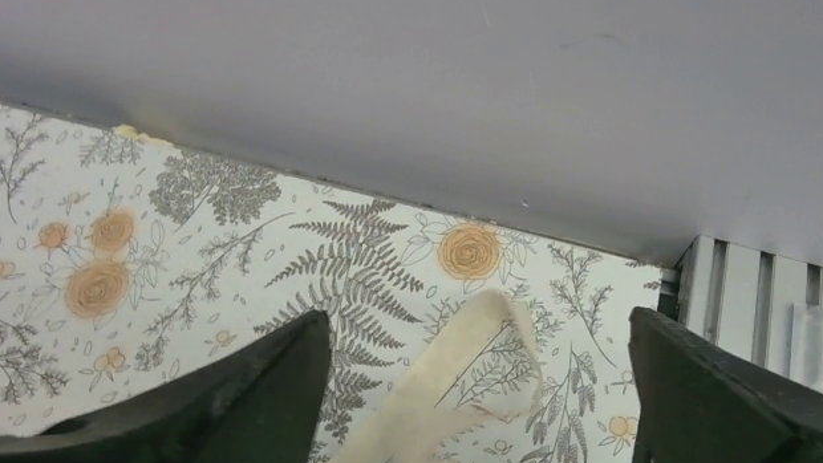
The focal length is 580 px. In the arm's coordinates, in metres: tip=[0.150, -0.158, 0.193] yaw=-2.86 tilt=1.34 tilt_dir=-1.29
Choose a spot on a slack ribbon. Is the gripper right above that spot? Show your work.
Slack ribbon: pixel (425, 393)
Spot straight below the gripper: (483, 440)
Gap right in the picture ≈ -0.033 m
Gap up in the picture ≈ 0.025 m
Picture right, in the arm's axes = (cos(yaw), sin(yaw)) = (cos(-2.86), sin(-2.86)) = (-0.961, -0.278)
Picture up, in the arm's axes = (-sin(yaw), cos(yaw)) = (0.278, -0.961)
Move = gap right × picture right + gap up × picture up = -0.033 × (-0.961, -0.278) + 0.025 × (0.278, -0.961) = (0.039, -0.015) m
New position = tip + move = (0.150, -0.158) + (0.039, -0.015) = (0.189, -0.173) m
Length of the move = √(0.039² + (-0.015)²) = 0.042 m
Lined up (within 0.02 m)? 0.042 ≥ 0.02, so no
